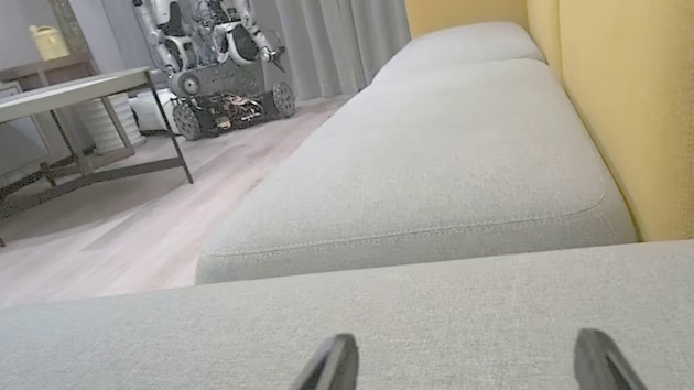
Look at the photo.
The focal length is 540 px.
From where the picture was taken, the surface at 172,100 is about 361 cm away.
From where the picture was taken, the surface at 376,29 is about 389 cm away.
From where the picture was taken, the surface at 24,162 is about 288 cm away.
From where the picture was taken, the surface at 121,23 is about 419 cm away.
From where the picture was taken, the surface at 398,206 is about 68 cm away.
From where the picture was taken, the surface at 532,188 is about 64 cm away.
